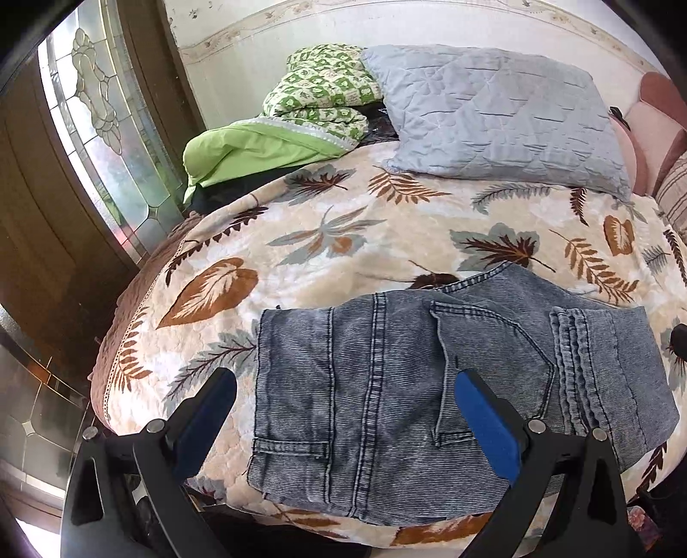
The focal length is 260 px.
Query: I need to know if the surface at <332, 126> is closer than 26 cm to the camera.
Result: no
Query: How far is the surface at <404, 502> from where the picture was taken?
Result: about 13.3 cm
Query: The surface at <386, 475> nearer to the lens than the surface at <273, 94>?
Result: yes
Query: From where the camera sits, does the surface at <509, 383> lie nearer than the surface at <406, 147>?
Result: yes
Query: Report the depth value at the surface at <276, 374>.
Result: about 20.5 cm
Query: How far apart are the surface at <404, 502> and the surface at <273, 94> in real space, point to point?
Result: about 74.5 cm
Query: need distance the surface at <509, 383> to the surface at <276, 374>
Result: about 19.3 cm
